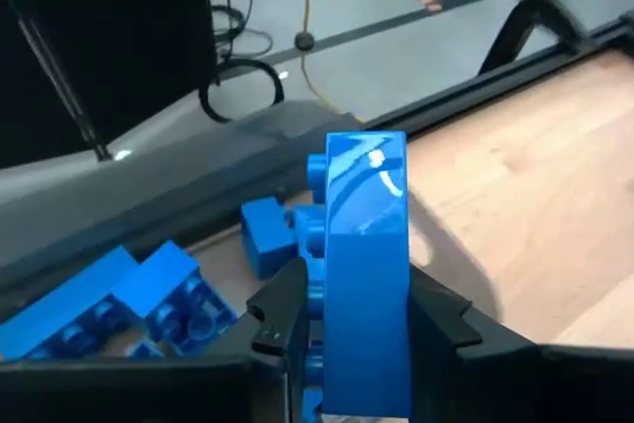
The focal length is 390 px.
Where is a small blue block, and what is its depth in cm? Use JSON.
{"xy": [164, 295], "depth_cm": 15.4}
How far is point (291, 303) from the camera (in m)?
0.079
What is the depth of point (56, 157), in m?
1.246
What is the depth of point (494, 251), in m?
0.246
